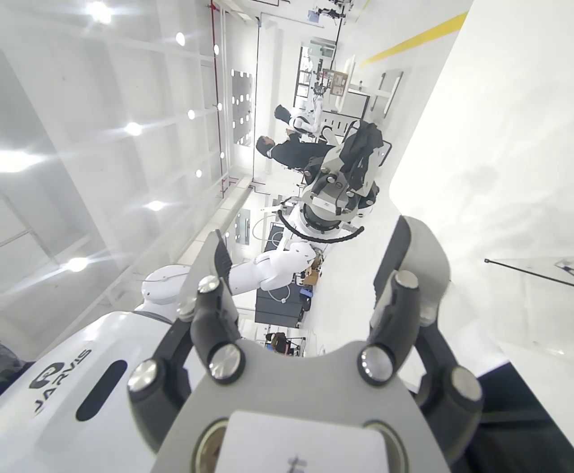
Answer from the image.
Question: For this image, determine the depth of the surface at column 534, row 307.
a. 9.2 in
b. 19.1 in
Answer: a

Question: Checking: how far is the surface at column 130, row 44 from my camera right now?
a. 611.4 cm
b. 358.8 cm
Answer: b

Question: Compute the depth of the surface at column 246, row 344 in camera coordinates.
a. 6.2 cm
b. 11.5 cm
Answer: a

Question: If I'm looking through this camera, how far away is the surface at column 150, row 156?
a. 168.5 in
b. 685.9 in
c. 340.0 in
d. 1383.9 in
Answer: a

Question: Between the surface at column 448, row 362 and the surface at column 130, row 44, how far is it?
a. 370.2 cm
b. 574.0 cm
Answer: b

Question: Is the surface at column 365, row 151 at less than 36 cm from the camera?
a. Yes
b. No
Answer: a

